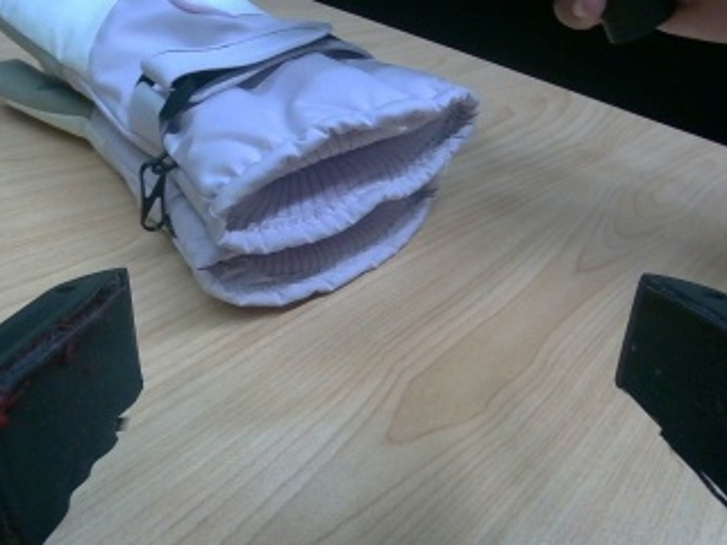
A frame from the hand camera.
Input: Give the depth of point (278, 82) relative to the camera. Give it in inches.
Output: 6.5 inches
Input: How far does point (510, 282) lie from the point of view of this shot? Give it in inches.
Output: 8.2 inches
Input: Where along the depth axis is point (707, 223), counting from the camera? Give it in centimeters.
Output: 27.2 centimeters
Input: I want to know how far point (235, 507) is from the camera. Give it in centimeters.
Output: 12.0 centimeters
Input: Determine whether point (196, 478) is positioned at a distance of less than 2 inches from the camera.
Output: nope
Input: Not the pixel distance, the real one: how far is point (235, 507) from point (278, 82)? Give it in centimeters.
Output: 13.2 centimeters
